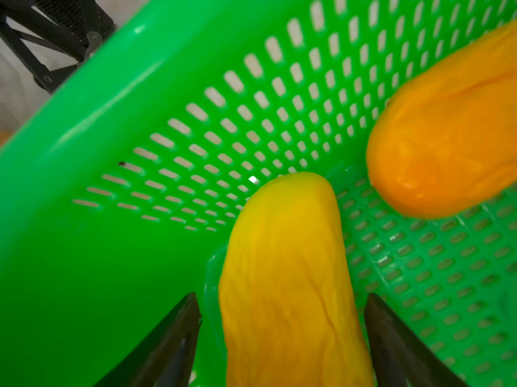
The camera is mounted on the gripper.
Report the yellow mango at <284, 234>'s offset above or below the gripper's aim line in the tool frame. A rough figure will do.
Jog 3 cm up.
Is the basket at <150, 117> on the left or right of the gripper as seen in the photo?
Looks like left.
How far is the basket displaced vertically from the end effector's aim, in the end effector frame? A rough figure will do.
A correction of 8 cm up.
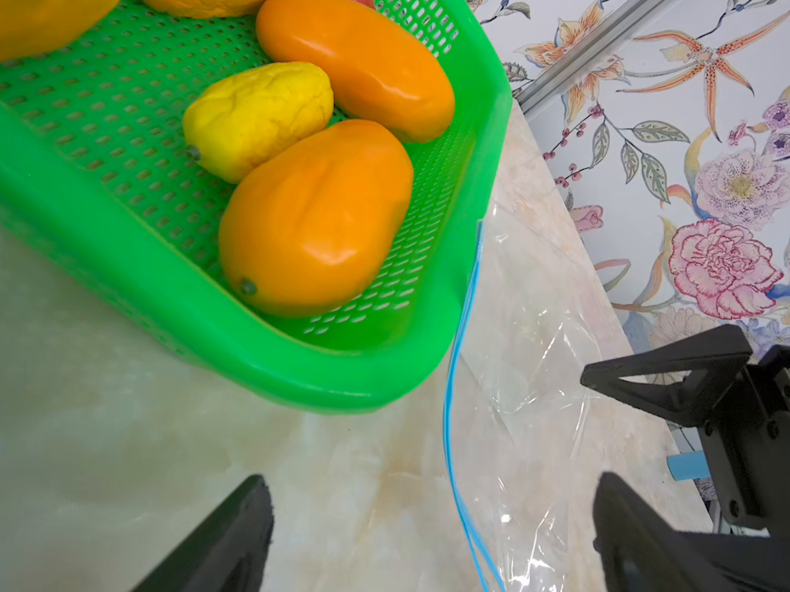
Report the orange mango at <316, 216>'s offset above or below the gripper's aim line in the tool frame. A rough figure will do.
Jog 3 cm up.
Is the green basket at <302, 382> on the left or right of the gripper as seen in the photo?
Looks like left.
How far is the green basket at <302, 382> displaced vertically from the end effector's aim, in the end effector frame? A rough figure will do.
A correction of 2 cm up.
